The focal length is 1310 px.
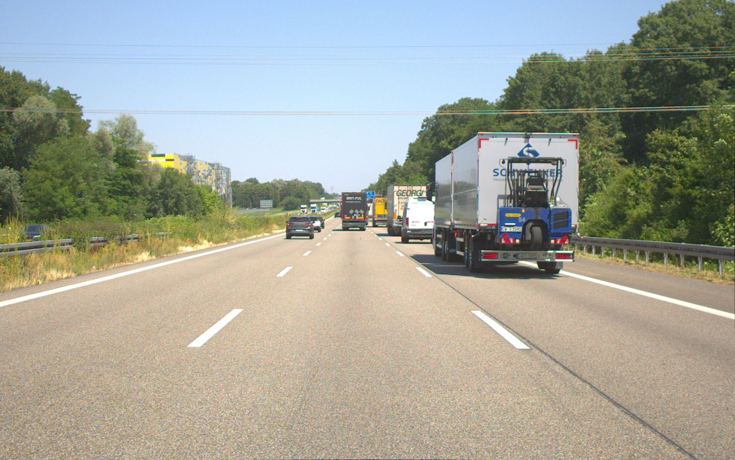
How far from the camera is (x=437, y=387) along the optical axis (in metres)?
11.5

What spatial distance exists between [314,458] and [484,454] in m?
1.10

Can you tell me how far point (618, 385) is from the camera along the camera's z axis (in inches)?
466

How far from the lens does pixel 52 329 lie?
55.9ft

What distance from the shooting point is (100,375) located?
1228 cm

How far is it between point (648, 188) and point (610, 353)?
150ft

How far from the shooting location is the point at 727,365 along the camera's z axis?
13.5m

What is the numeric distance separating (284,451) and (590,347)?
744cm

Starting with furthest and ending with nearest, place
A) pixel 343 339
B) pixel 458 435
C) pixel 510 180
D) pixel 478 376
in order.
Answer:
pixel 510 180, pixel 343 339, pixel 478 376, pixel 458 435

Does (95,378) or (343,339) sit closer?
(95,378)

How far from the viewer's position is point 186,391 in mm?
11348

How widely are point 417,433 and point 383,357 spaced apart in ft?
15.9

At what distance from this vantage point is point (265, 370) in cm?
1290

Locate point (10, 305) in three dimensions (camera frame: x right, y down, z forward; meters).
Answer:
(-5.72, 1.29, 21.18)

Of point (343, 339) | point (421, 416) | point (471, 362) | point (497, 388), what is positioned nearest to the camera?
point (421, 416)

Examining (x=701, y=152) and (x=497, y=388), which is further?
(x=701, y=152)

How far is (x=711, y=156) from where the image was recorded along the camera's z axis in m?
50.5

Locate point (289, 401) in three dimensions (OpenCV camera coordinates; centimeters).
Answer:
(-61, 142, 1065)

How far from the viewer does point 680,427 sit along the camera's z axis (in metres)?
9.50

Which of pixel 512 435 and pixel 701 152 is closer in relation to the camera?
pixel 512 435

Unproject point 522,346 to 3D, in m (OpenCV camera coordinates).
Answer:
(1.83, 1.39, 15.18)

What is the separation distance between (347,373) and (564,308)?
9.72 meters

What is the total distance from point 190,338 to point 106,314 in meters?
3.89
